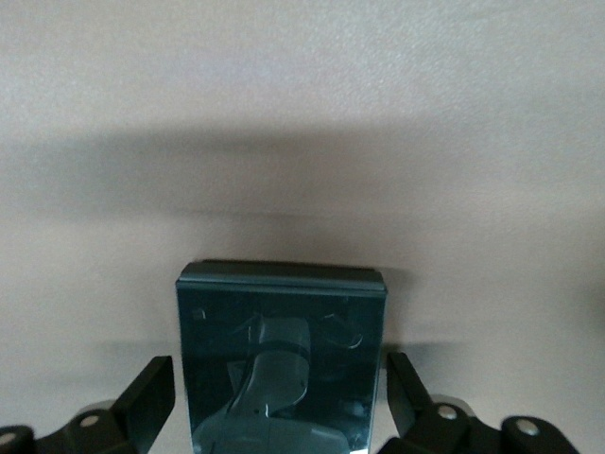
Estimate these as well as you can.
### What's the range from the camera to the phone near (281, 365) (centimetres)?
12.9 centimetres.

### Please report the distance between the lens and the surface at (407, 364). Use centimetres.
13.6 centimetres.

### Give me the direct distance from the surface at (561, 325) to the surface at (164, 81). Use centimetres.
17.0 centimetres.

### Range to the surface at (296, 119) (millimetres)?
121 millimetres.

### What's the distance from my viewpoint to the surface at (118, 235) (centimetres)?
13.6 centimetres.

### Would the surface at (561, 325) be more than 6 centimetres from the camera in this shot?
Yes.

